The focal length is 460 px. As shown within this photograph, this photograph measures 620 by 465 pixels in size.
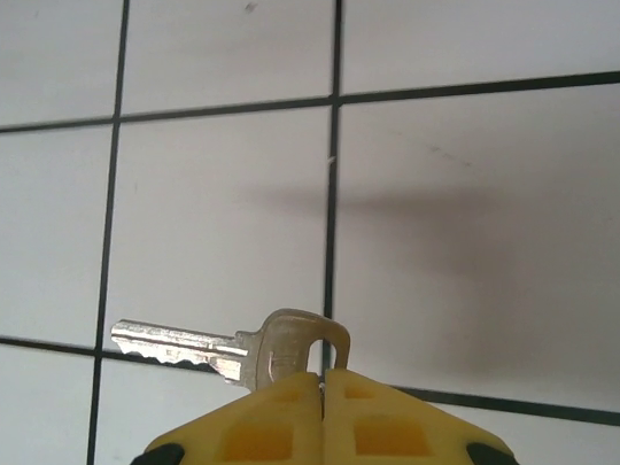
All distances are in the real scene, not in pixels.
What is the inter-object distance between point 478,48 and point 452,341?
96mm

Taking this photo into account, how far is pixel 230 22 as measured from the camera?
0.182 m

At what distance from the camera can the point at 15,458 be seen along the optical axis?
19.9cm

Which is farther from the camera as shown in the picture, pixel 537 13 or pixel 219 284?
pixel 219 284

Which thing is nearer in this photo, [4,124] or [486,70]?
[486,70]

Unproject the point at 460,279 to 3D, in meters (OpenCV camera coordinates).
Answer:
(0.048, 0.015, 0.145)

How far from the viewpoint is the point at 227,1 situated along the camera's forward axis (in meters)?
0.184

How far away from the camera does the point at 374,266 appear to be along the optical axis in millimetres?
154

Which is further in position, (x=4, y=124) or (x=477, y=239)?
(x=4, y=124)

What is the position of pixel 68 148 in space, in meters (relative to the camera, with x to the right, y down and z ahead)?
(-0.110, -0.038, 0.205)

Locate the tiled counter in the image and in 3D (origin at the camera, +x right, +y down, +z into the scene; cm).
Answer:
(497, 178), at (6.0, -1.7, 14.3)

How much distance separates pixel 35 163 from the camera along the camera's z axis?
21.2 cm

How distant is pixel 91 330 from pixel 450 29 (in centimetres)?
18.3

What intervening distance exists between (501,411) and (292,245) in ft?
0.283

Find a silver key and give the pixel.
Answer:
(187, 345)

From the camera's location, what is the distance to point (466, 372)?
14.1cm

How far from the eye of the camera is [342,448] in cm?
6.3

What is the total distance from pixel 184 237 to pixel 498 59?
0.428 ft

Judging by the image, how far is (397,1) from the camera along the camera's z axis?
0.159 metres
